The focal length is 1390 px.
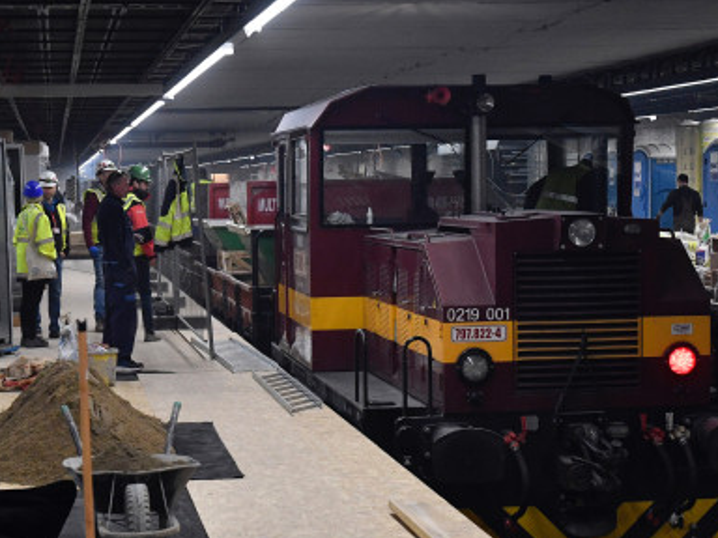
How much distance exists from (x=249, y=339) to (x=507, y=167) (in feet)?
22.2

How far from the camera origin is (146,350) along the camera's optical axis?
14410 millimetres

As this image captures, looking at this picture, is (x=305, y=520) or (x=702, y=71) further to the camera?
(x=702, y=71)

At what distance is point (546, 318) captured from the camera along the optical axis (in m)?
8.24

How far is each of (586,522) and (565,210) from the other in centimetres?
255

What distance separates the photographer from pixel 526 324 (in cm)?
820

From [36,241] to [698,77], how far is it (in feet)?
40.3

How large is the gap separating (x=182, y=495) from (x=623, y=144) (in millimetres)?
4211

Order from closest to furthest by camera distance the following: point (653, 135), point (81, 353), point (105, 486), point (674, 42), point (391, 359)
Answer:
1. point (81, 353)
2. point (105, 486)
3. point (391, 359)
4. point (674, 42)
5. point (653, 135)

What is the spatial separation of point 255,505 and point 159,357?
21.4 feet

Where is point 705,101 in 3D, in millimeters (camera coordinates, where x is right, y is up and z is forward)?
(7061, 3404, 28648)

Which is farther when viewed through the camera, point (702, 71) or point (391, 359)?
point (702, 71)

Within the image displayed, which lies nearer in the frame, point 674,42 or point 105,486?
point 105,486

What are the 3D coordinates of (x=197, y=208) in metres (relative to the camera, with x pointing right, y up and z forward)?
(-1.63, 0.61, 14.01)

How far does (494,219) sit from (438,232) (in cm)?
95

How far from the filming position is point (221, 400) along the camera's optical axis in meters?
10.8

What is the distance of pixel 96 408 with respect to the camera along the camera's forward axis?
27.2ft

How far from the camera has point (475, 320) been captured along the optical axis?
811 cm

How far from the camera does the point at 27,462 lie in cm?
813

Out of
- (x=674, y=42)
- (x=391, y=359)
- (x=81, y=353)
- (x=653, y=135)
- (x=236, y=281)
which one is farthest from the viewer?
(x=653, y=135)

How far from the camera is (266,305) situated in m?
15.6

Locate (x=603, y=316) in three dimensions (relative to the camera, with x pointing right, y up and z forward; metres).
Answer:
(1.45, -0.28, 8.31)

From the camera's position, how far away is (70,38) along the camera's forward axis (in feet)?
57.6
